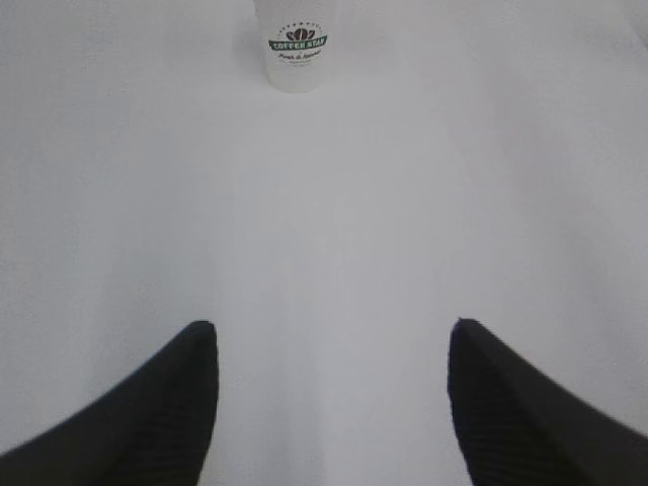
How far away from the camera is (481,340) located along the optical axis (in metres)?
0.103

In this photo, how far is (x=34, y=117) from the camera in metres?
0.474

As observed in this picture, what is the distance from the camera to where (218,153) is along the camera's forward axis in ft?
1.522

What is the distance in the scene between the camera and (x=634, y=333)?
38.7cm

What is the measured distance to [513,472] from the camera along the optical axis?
0.277 ft

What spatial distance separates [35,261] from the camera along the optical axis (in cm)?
38.9

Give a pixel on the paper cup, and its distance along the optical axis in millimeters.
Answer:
(298,46), 463 millimeters

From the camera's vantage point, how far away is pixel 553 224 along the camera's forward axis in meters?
0.441

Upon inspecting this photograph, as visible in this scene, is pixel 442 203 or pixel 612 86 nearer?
pixel 442 203

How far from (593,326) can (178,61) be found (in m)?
0.466

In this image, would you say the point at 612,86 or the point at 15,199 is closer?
the point at 15,199

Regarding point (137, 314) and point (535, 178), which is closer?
point (137, 314)

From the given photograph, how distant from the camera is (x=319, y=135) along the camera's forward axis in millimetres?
486

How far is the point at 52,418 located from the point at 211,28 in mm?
429

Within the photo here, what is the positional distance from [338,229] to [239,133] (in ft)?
0.471

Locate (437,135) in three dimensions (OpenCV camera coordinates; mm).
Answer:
(113, -91, 497)

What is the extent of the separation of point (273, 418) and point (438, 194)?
24.1 centimetres

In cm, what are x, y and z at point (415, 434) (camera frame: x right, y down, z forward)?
(6.1, 13.8, 33.2)
